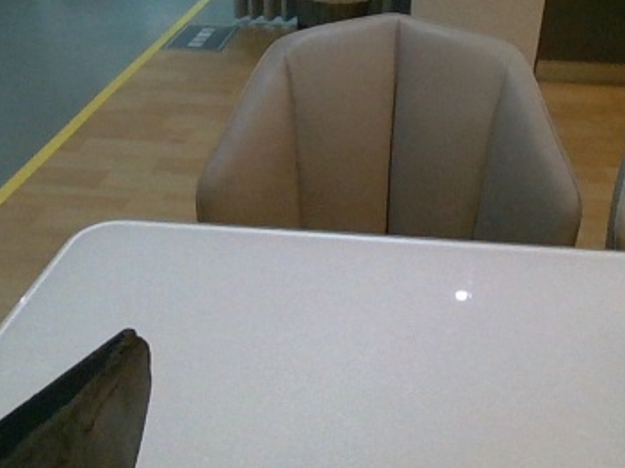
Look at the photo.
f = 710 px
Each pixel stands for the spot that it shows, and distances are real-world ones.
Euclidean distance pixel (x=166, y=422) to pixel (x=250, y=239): 29.3 cm
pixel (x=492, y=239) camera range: 89.6 cm
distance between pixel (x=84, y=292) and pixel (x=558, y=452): 46.6 cm
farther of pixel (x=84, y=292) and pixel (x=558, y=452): pixel (x=84, y=292)
